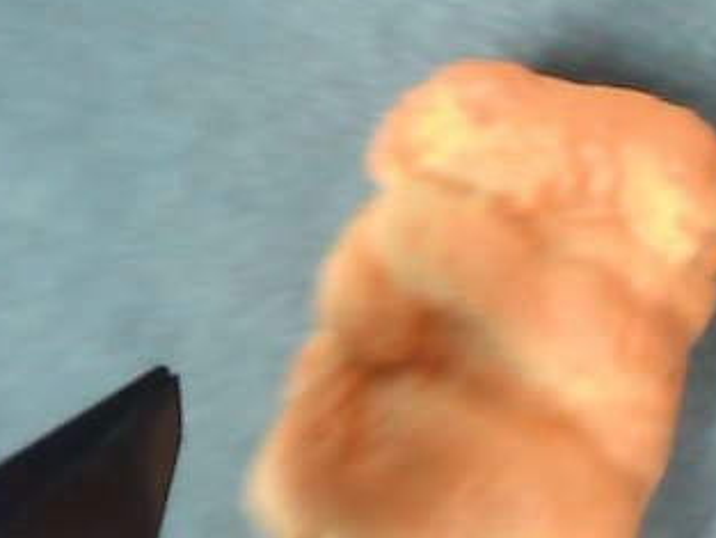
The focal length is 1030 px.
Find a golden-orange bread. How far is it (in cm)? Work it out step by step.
Position in the image: (460, 463)
Opposite edges: (295, 364), (664, 462)
Size in pixels = sqrt((664 - 295)**2 + (462 - 364)**2) = 382 px
True size ~ 5.5 cm
Depth = focal length * true size / size in pixels = 1030 * 5.5 / 382 = 14.8 cm
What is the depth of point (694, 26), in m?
0.180
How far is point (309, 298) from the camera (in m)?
0.184
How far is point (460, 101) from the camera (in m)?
0.153
